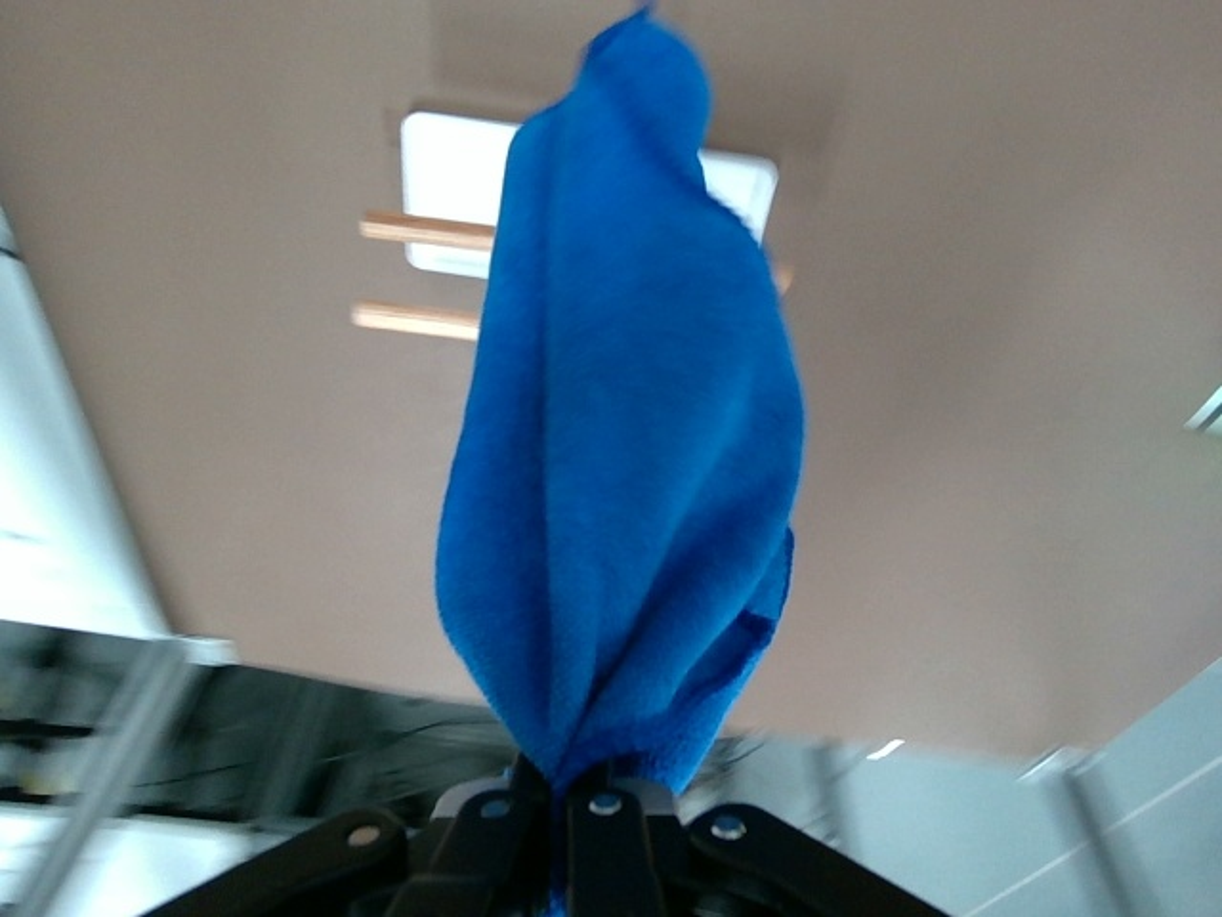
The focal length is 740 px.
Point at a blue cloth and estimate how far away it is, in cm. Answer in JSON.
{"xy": [617, 545], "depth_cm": 13.8}
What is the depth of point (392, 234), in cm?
40.1
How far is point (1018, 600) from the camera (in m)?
0.76
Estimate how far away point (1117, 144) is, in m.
0.46
